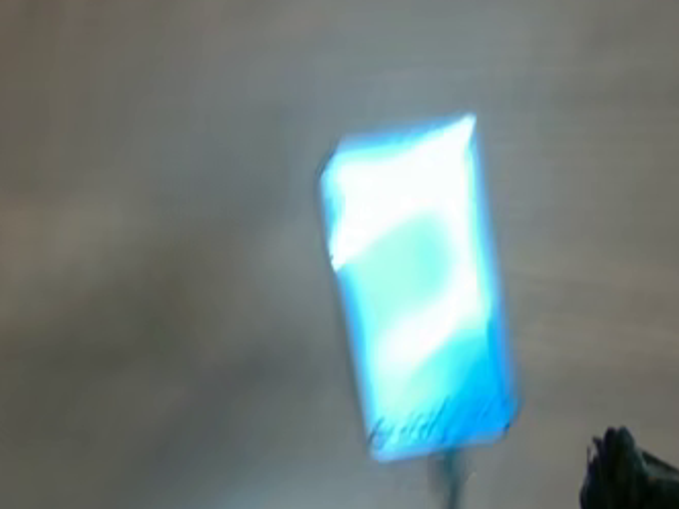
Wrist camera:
[request] how far in front of the tool tip is the phone, along the approach
A. 14.0cm
B. 8.2cm
C. 23.7cm
D. 40.3cm
[reply] C. 23.7cm
